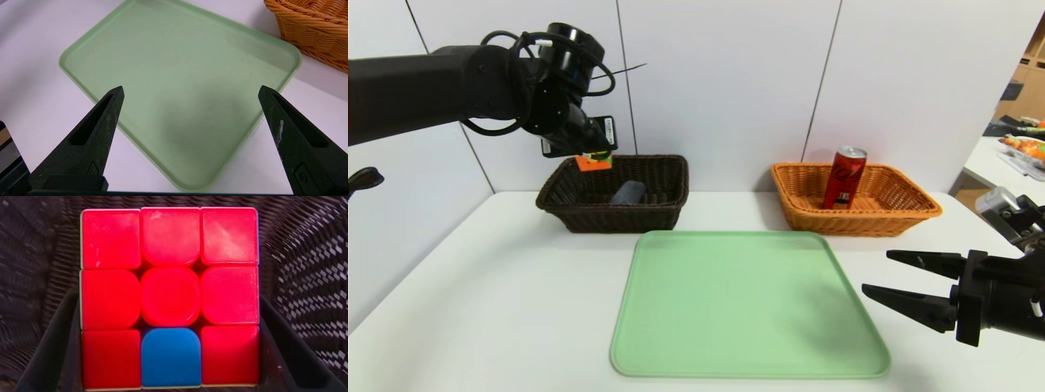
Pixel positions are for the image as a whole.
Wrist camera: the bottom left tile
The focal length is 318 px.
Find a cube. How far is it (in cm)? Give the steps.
Location: (170, 238)
Endpoints: (141, 237), (201, 237)
Size in pixels = 201 - 141 = 60 px
Real size ≈ 2.0 cm
Distance from the camera = focal length · real size / size in pixels = 318 · 2.0 / 60 = 10.6 cm
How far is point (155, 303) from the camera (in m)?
0.105
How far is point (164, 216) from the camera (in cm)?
10.6
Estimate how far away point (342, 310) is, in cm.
24.1
